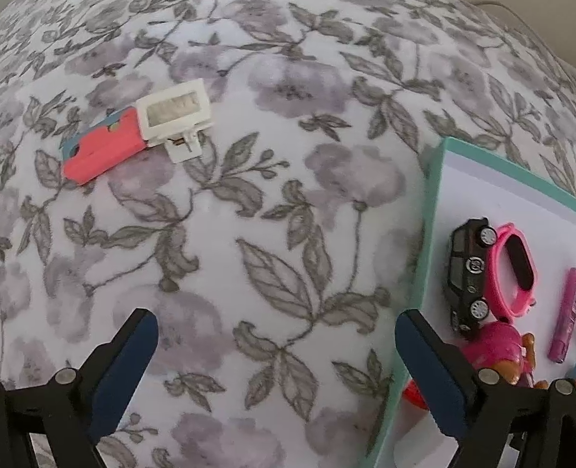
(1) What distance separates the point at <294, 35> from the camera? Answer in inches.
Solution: 9.6 inches
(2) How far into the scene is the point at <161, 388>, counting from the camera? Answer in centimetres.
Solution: 16.1 centimetres
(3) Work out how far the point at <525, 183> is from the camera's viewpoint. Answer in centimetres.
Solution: 18.6 centimetres
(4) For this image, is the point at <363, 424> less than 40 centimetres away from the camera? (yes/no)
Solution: yes
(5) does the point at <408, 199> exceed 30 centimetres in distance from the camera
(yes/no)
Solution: no
